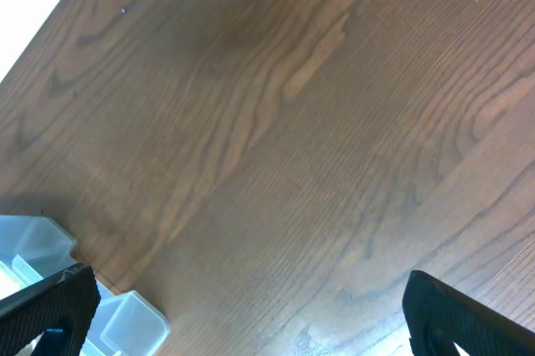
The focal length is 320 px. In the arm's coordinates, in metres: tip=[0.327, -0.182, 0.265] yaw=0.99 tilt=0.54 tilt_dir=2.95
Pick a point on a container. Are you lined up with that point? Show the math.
Container: pixel (31, 237)
Going straight down, the gripper lands at: (300, 224)
Gap right in the picture ≈ -0.318 m
Gap up in the picture ≈ -0.021 m
Picture right, in the arm's axes = (cos(yaw), sin(yaw)) = (cos(0.99), sin(0.99)) = (0.549, 0.836)
Picture up, in the arm's axes = (-sin(yaw), cos(yaw)) = (-0.836, 0.549)
Move = gap right × picture right + gap up × picture up = -0.318 × (0.549, 0.836) + (-0.021) × (-0.836, 0.549) = (-0.157, -0.277) m
Goal = tip + move = (0.327, -0.182) + (-0.157, -0.277) = (0.170, -0.459) m
Distance to move = √((-0.157)² + (-0.277)²) = 0.318 m
Lined up (within 0.02 m)? 0.318 ≥ 0.02, so no
